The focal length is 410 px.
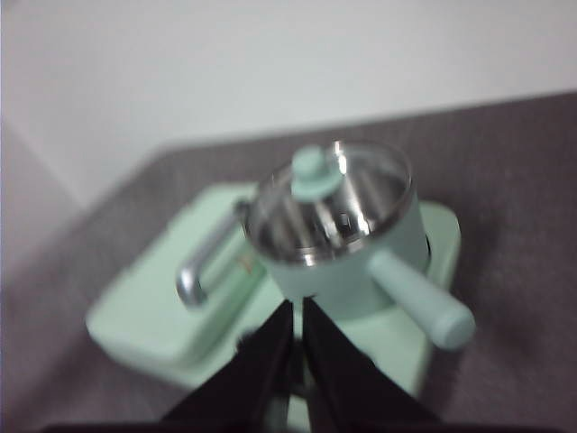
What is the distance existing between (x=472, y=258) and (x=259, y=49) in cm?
56.7

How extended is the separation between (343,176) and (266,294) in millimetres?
159

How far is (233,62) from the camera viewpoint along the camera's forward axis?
2.718 ft

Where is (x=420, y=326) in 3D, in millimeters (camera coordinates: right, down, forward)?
(82, 73, 269)

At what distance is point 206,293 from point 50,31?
2.956ft

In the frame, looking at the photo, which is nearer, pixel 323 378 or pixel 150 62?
pixel 323 378

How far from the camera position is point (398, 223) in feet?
1.040

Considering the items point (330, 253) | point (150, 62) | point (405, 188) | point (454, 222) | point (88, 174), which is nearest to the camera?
point (330, 253)

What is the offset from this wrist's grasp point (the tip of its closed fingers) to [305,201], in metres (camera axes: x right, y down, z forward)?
(0.007, -0.041, 0.218)

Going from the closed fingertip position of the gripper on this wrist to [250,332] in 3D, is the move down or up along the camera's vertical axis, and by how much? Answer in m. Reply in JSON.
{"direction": "down", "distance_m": 0.077}

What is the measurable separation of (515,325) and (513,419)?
8.5cm

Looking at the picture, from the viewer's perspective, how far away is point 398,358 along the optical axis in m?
0.319

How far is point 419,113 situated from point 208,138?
508mm

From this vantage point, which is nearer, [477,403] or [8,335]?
[477,403]

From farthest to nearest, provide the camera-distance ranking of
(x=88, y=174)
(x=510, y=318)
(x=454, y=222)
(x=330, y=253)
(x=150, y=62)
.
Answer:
(x=88, y=174), (x=150, y=62), (x=454, y=222), (x=510, y=318), (x=330, y=253)

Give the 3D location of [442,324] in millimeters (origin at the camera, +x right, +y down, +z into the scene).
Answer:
(91, 68, 253)

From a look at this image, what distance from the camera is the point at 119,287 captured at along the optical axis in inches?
19.01

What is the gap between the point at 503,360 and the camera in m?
0.345

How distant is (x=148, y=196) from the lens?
89.5cm

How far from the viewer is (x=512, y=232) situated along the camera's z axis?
44.5 cm

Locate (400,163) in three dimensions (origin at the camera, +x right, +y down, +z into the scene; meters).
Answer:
(0.093, -0.045, 0.359)

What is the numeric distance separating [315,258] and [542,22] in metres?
0.506

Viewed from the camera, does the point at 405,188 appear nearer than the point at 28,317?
Yes

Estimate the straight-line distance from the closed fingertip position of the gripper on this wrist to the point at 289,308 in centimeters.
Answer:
1.2

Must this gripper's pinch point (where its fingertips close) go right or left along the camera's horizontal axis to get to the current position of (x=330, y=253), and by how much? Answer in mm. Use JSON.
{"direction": "right", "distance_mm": 25}

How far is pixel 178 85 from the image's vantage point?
3.014ft

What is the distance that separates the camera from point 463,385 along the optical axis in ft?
1.118
